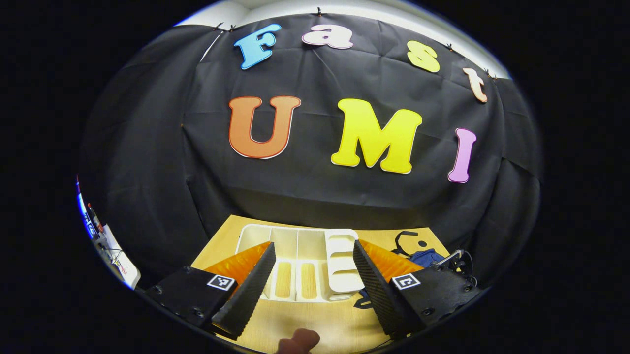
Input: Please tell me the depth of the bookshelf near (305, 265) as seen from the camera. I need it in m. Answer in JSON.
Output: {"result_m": 0.448}
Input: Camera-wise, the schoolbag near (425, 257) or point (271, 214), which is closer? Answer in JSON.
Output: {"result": "schoolbag near (425, 257)"}
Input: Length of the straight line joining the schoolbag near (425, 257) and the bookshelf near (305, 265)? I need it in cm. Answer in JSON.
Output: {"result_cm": 43.2}
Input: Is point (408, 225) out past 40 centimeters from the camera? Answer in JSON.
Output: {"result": true}
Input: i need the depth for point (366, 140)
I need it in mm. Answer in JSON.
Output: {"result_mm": 516}
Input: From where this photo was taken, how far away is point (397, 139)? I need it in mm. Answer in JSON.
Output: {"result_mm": 499}
